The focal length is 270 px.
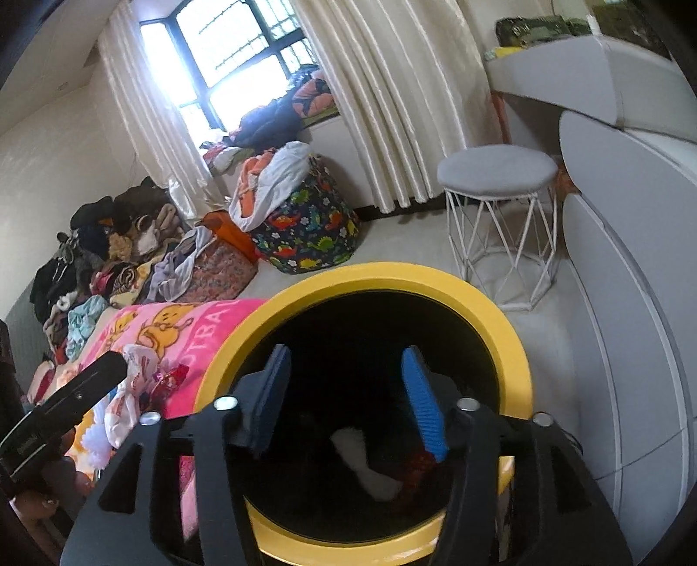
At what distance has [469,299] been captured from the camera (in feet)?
0.657

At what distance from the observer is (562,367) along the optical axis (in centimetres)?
52.7

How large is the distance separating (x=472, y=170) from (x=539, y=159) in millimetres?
196

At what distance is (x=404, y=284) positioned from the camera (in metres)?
0.249

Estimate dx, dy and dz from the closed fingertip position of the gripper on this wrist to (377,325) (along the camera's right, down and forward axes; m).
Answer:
(0.031, 0.006, 0.152)

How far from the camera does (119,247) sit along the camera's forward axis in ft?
4.064

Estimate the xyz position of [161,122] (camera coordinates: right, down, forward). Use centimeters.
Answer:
(-120.2, -105.9, 117.8)

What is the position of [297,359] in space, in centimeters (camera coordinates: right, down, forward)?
(-5.4, 8.1, 28.3)

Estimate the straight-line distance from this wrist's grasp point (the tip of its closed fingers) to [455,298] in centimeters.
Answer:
12.3

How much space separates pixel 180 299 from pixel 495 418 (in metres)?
1.518

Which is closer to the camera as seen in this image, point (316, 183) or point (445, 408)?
point (445, 408)

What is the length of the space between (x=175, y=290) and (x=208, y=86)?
80.92 inches

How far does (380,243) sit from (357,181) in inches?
14.50

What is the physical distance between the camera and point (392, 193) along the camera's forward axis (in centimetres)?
123.6

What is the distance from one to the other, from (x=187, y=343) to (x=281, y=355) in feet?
1.156

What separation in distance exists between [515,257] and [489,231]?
210 millimetres

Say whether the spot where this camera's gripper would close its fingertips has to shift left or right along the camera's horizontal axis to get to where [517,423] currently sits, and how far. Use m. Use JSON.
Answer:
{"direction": "right", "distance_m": 0.055}

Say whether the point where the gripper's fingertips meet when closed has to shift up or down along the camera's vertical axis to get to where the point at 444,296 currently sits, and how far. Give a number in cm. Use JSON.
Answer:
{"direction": "up", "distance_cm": 2.7}

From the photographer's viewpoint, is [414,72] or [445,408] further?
[414,72]

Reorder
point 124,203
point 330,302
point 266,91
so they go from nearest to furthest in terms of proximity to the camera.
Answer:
point 330,302, point 124,203, point 266,91

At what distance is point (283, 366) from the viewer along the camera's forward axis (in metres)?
0.103

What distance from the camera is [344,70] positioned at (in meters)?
0.853

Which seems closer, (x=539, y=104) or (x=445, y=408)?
(x=445, y=408)

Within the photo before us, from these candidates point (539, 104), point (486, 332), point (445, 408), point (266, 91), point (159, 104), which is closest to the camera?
point (445, 408)

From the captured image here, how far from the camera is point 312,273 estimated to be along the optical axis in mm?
1325

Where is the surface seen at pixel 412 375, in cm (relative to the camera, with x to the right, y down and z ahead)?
(2.7, 3.7, 10.3)

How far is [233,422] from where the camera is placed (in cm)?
6.7
